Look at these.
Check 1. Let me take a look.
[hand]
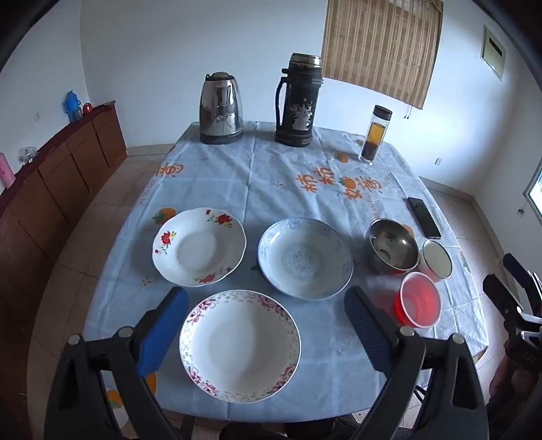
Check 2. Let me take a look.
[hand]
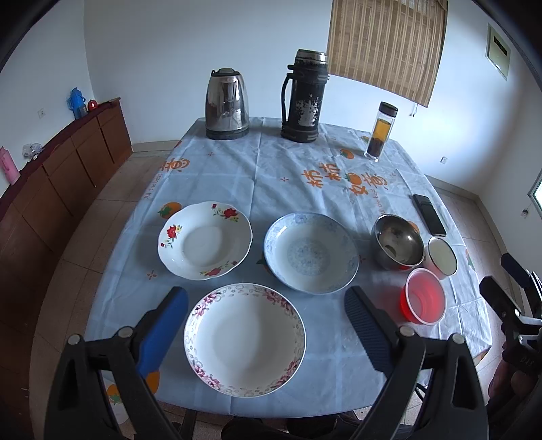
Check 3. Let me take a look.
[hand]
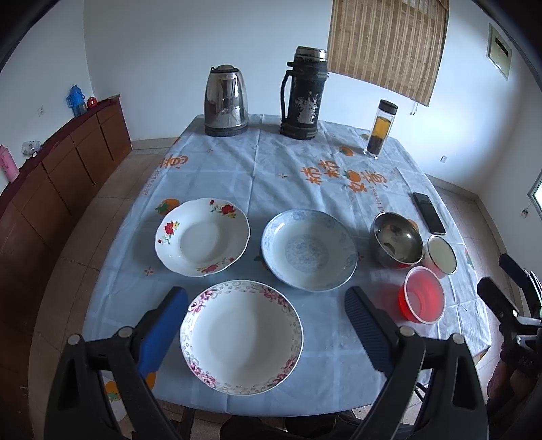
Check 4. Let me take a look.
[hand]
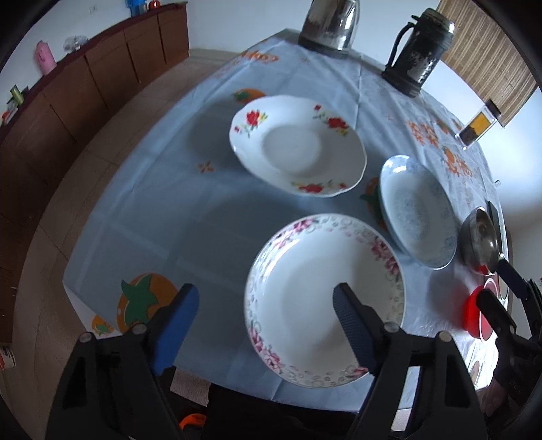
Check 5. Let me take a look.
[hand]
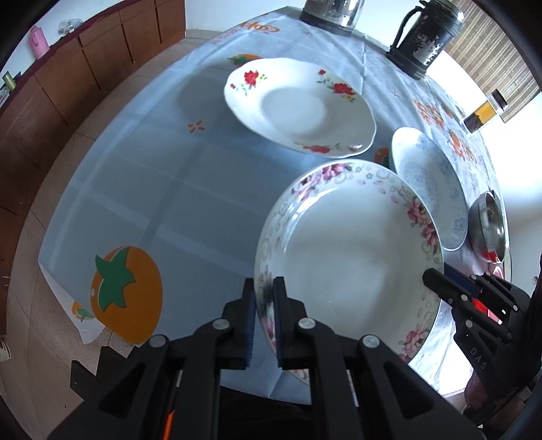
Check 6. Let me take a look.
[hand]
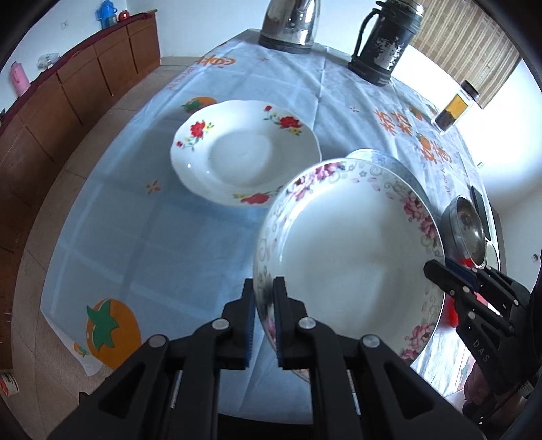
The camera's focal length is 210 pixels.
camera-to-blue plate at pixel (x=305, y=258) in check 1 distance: 39 centimetres.
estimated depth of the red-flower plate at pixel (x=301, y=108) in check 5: 22 centimetres.
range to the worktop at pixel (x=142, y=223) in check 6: 20 centimetres.
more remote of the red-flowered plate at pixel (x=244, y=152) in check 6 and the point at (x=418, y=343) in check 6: The red-flowered plate at pixel (x=244, y=152) in check 6.
